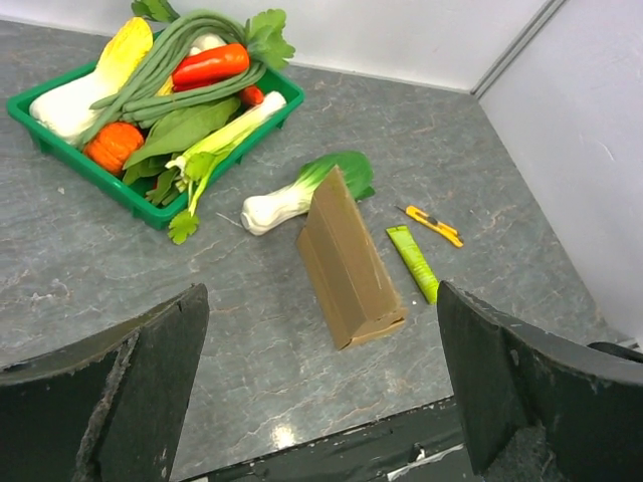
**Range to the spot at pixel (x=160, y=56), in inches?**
21.5 inches.

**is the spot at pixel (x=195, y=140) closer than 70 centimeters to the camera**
Yes.

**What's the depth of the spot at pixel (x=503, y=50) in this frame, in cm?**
101.2 centimeters.

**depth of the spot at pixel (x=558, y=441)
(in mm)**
70 millimeters.

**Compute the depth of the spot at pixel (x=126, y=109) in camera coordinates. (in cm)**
50.6 centimeters.

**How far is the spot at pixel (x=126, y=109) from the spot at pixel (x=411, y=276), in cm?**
49.1 centimeters.

